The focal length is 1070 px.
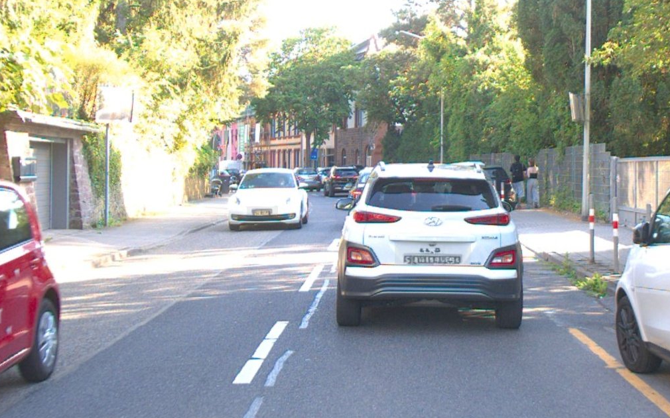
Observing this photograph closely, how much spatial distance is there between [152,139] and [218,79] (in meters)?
3.21

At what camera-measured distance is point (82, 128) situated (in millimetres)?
24518

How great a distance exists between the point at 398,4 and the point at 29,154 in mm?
45548

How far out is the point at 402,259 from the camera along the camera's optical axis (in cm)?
965

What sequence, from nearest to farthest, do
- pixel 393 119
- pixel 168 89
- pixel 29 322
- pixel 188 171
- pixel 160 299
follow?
pixel 29 322
pixel 160 299
pixel 168 89
pixel 188 171
pixel 393 119

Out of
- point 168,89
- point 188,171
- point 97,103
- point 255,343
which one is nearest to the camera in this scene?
point 255,343

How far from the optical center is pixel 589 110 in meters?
27.0

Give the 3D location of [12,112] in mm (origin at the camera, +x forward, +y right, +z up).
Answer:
(20275, -5935, 1702)

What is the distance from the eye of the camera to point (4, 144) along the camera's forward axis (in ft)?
67.1

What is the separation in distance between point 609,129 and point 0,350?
2501 centimetres

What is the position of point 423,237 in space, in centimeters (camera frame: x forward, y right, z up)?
(964, 80, -24)

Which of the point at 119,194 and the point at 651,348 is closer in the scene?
the point at 651,348

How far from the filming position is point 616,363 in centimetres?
862

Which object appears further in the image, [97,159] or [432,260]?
[97,159]

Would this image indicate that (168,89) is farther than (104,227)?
Yes

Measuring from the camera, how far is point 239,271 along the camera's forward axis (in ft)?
53.7

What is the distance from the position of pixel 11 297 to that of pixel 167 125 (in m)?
29.2

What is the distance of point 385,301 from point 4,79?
10.5m

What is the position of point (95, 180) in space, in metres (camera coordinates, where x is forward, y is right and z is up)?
(26.77, -5.85, 0.67)

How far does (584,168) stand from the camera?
27.1m

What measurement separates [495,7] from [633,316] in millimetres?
46703

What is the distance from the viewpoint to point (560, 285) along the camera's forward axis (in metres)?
14.5

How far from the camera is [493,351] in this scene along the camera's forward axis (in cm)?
915
